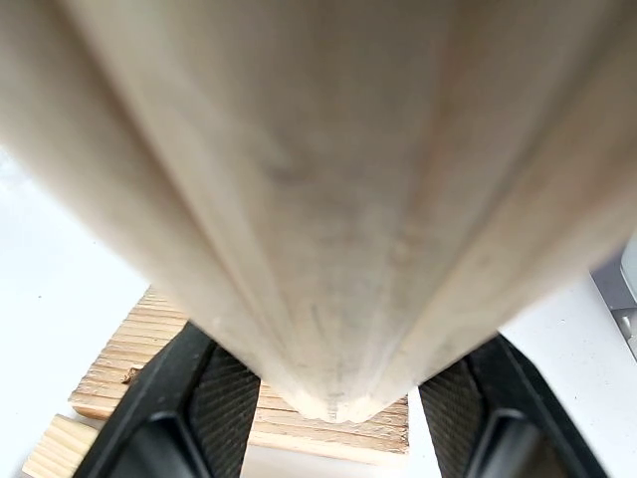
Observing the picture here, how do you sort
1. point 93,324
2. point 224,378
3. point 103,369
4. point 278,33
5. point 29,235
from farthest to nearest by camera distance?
point 29,235
point 93,324
point 103,369
point 224,378
point 278,33

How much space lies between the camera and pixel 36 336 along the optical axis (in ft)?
0.909

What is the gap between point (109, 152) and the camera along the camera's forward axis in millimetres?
47

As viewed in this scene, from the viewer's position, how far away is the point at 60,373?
0.822 feet

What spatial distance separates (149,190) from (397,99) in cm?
4.0

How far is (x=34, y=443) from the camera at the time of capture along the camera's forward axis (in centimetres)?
21.2

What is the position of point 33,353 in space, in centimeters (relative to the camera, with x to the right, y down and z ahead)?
(-26.2, 8.3, 26.5)

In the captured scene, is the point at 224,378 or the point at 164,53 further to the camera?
the point at 224,378

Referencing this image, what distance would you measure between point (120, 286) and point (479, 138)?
367mm

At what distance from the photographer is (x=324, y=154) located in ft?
0.139

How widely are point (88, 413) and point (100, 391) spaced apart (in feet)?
0.052

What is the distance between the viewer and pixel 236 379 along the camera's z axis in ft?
0.226

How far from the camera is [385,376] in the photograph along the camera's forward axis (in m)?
0.071

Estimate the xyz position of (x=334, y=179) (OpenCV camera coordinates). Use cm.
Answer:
(0.1, -1.1, 4.4)

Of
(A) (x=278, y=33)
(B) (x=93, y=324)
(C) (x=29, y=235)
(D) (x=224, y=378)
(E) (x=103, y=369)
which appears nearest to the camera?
(A) (x=278, y=33)

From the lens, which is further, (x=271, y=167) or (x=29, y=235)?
(x=29, y=235)

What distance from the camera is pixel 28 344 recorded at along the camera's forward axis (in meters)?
0.271

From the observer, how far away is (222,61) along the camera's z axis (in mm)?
38

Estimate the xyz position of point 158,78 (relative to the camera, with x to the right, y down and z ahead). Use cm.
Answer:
(-2.3, -2.4, 4.1)

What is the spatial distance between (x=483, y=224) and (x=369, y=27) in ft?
0.102

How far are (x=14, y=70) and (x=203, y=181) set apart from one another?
3.3 cm

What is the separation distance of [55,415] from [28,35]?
261 millimetres

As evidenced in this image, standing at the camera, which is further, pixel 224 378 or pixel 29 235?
pixel 29 235
